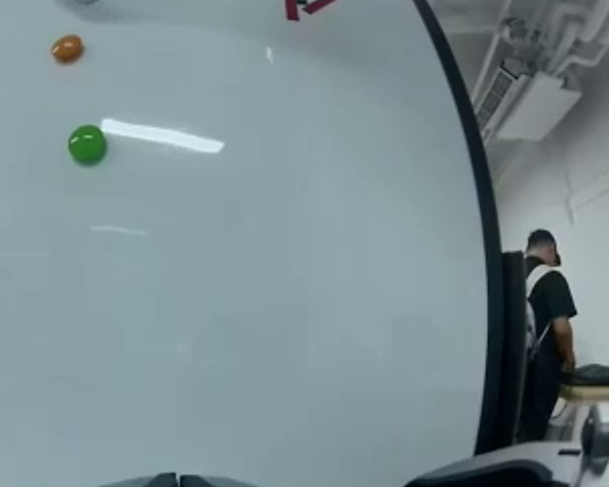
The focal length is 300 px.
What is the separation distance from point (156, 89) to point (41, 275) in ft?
0.60

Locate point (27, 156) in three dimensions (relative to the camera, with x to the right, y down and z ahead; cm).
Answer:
(-22.0, -9.2, 19.2)

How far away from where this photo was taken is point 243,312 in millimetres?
212

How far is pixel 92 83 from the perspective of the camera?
0.22 meters

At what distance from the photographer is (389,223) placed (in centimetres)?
26.2

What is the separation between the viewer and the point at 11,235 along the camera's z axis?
0.567 feet

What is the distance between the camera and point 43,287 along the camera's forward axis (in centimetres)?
17.2

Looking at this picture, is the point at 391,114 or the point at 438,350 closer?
the point at 438,350

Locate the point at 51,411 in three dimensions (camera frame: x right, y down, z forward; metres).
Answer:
(-0.183, 0.122, 0.150)

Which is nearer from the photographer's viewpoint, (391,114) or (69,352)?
(69,352)

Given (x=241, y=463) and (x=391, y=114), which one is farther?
(x=391, y=114)

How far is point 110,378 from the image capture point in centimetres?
17.2

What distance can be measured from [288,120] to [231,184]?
0.246ft

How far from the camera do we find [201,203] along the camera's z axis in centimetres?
22.2

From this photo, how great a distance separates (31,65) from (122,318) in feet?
0.90

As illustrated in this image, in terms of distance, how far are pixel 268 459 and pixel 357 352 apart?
105mm

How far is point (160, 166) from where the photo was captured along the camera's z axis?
22.1cm

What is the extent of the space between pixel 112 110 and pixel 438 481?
0.36 meters

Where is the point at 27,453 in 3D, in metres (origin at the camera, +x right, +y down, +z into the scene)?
(-0.208, 0.162, 0.132)

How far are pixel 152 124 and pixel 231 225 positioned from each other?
0.352ft

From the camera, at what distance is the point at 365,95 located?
288mm
